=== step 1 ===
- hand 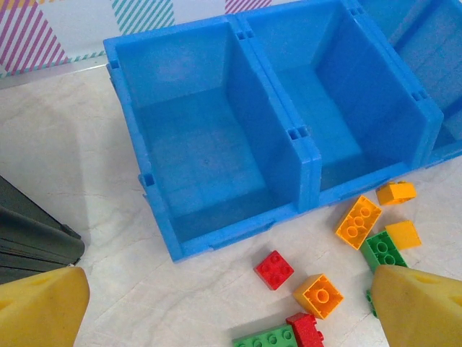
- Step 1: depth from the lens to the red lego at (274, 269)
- 31.6 cm
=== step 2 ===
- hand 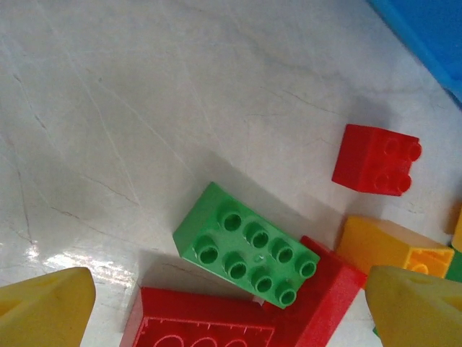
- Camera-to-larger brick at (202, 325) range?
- 12.4 cm
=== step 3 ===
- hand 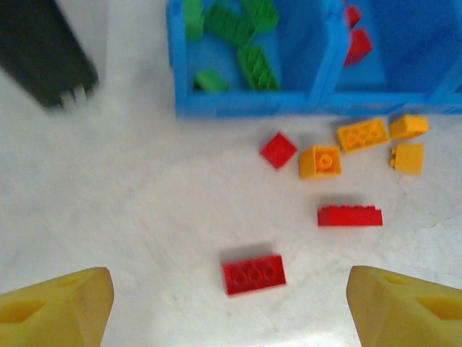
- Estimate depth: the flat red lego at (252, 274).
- 29.6 cm
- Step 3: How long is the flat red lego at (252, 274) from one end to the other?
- 6.4 cm
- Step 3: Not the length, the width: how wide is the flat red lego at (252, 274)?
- 3.3 cm
